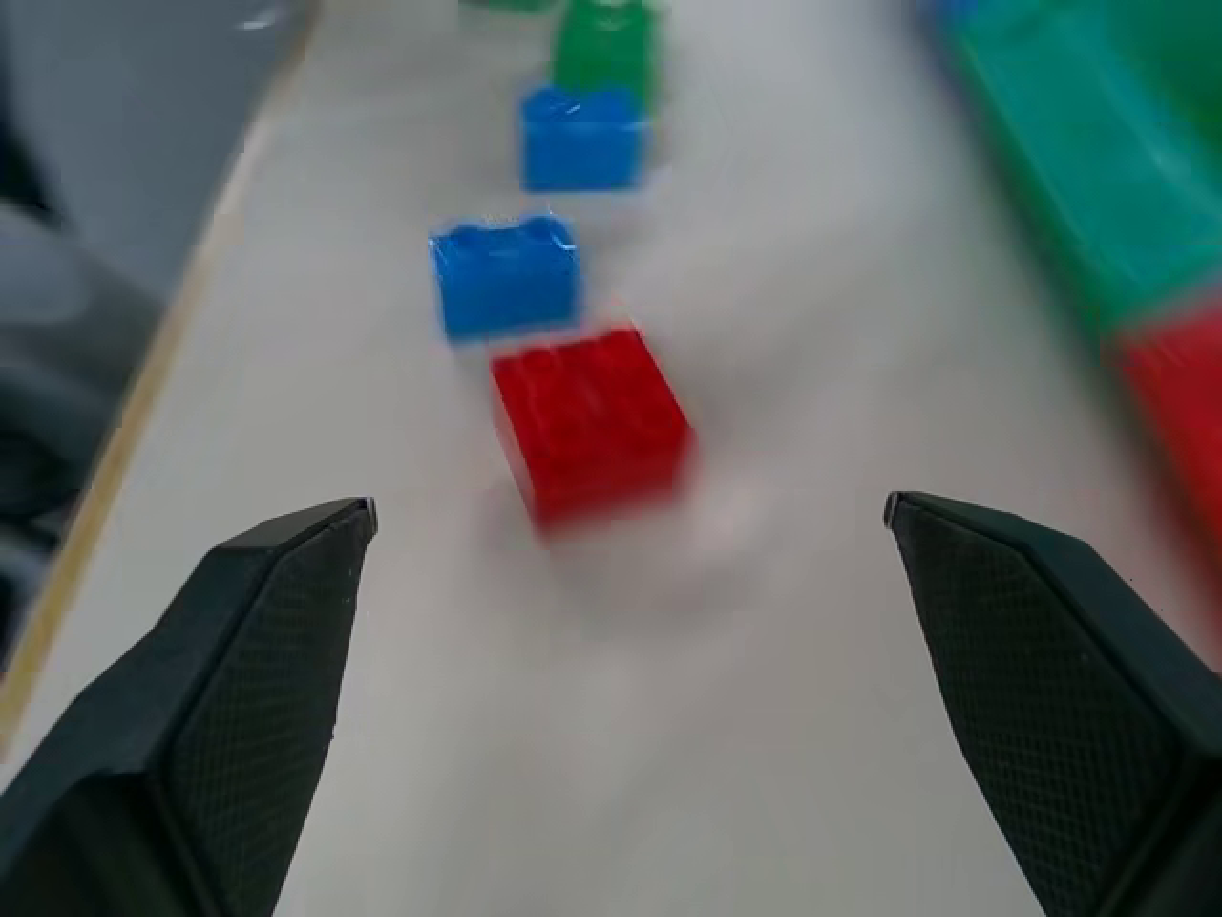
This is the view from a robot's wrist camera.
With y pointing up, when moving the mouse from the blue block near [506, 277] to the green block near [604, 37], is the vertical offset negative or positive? positive
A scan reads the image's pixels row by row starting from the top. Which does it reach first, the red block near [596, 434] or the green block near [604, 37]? the green block
